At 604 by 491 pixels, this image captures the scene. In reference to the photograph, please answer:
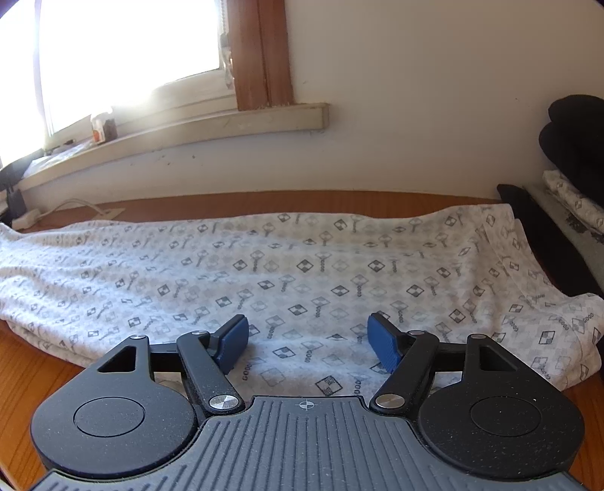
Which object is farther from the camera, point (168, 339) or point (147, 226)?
point (147, 226)

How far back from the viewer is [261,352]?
146 millimetres

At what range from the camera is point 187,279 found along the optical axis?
0.204m

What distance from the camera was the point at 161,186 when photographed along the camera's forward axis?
39.3 centimetres

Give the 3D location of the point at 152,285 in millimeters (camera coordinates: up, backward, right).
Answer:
(-23, -201, -120)

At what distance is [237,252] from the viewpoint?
0.749 ft

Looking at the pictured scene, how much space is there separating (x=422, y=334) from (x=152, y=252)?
0.241 metres

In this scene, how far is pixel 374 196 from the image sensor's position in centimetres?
32.2

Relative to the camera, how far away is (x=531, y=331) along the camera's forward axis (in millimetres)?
127

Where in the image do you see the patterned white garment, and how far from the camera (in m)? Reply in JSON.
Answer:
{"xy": [302, 271], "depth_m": 0.203}

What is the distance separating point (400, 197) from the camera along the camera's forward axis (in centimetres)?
31.6

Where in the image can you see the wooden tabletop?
(34, 378)

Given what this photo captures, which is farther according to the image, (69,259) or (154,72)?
(154,72)

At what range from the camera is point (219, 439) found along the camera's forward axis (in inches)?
1.78

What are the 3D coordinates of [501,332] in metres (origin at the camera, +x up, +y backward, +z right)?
(-0.046, -0.137, 0.120)

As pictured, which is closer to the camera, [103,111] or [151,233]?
[151,233]

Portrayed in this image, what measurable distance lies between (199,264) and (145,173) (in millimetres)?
270

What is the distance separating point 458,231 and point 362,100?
0.579ft

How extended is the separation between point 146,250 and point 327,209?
192mm
